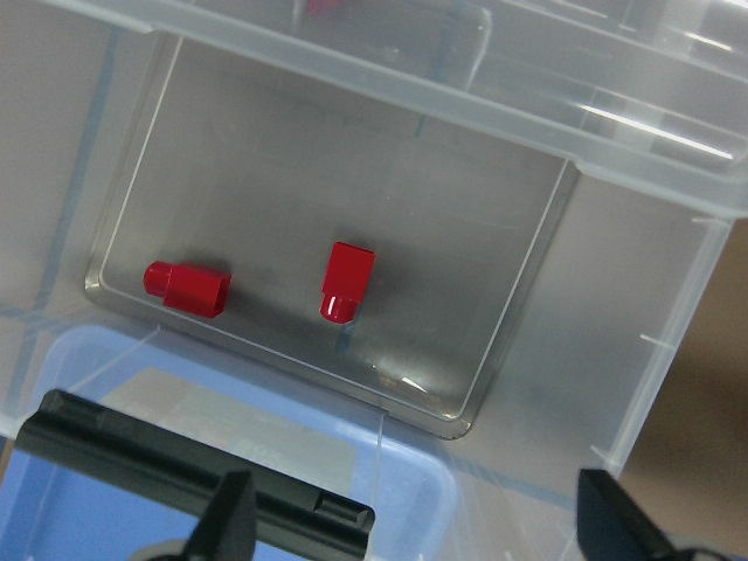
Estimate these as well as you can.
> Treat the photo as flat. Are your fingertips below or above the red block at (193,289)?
In the photo, the fingertips are below the red block at (193,289).
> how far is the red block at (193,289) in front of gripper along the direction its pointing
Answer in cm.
About 23.2 centimeters, forward only.
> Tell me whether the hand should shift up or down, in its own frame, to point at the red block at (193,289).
It's up.
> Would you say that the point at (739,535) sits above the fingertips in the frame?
No.
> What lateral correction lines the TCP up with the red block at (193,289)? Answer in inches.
Roughly 5.7 inches to the left.
